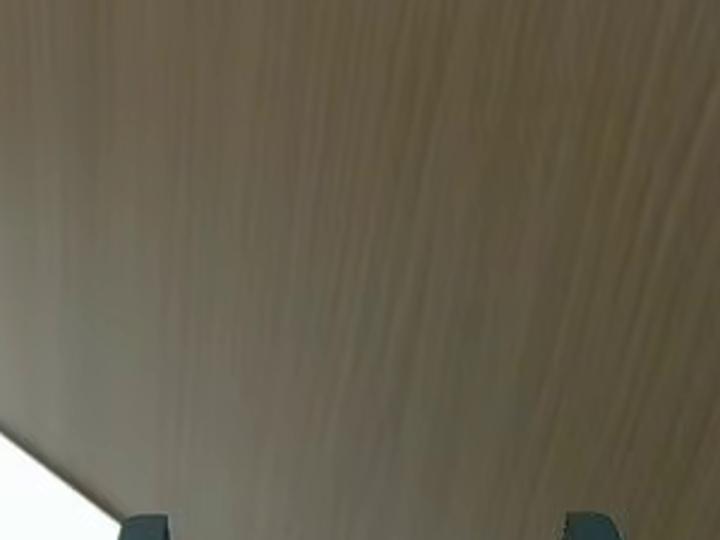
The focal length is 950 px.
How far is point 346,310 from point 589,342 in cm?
10.0

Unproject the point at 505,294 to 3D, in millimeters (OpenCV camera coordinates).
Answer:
(49, 9, 325)

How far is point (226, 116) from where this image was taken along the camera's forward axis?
1.245 feet

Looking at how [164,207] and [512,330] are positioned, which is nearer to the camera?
[512,330]

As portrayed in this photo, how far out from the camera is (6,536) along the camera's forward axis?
492 mm

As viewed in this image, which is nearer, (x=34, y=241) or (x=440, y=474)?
(x=440, y=474)

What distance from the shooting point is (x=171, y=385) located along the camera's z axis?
45.4cm

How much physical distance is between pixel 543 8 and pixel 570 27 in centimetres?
1.0

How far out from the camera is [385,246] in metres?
0.351

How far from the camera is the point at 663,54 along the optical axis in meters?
0.272

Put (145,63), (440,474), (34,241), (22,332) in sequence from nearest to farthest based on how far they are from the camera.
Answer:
(440,474), (145,63), (34,241), (22,332)

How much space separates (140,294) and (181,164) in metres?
0.076

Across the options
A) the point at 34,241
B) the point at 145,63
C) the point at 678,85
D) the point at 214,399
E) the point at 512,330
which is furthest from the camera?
the point at 34,241

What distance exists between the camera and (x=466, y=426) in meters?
0.351

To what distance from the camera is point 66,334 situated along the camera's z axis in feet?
1.635

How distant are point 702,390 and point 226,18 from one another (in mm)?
217

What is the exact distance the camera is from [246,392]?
422 millimetres

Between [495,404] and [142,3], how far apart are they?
21.5 cm

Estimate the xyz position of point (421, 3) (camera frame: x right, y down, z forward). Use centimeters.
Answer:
(1.9, -8.6, 31.3)

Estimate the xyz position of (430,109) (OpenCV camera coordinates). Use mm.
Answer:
(23, -53, 322)

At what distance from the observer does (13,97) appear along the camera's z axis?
18.23 inches

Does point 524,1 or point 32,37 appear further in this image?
point 32,37

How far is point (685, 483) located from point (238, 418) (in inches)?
8.06
